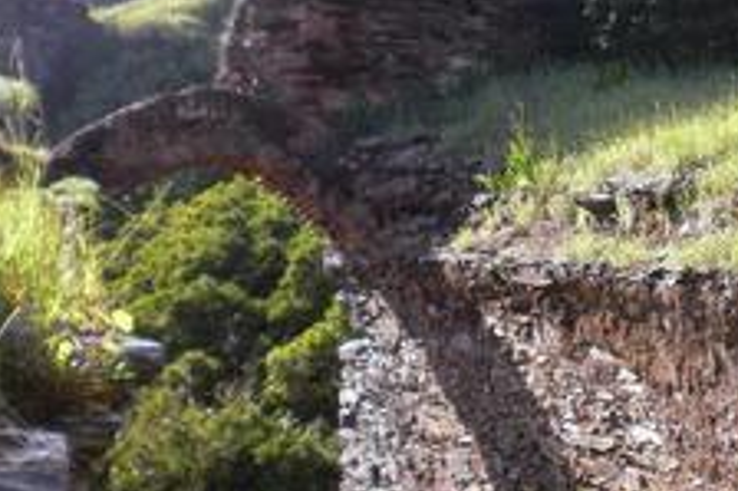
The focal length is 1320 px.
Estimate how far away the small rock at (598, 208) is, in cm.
777.3
